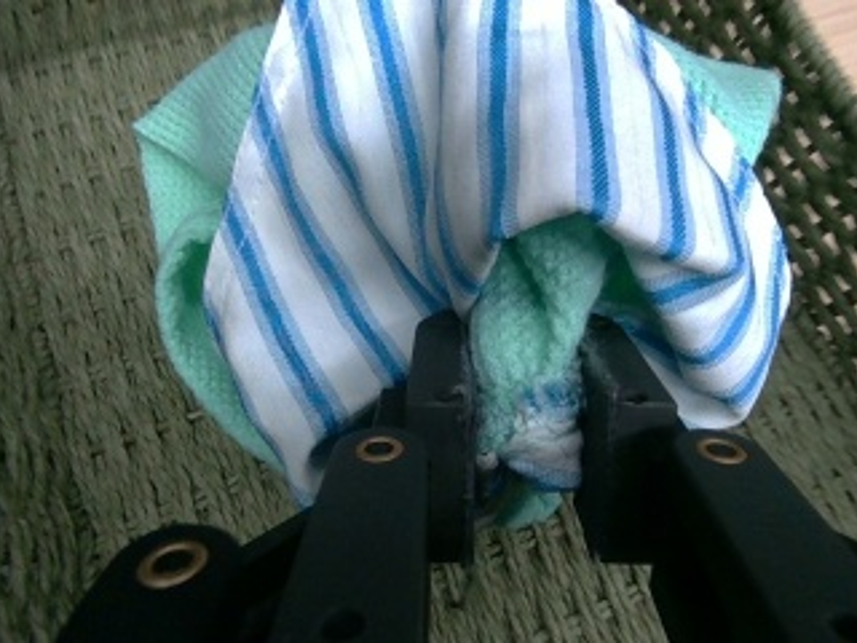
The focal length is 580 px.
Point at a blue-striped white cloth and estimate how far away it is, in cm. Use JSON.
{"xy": [461, 121], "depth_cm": 7.7}
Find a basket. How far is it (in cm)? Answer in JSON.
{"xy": [62, 451], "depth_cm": 17.9}
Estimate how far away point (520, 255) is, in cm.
8.8
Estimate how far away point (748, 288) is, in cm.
8.5
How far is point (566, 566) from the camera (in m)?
0.18
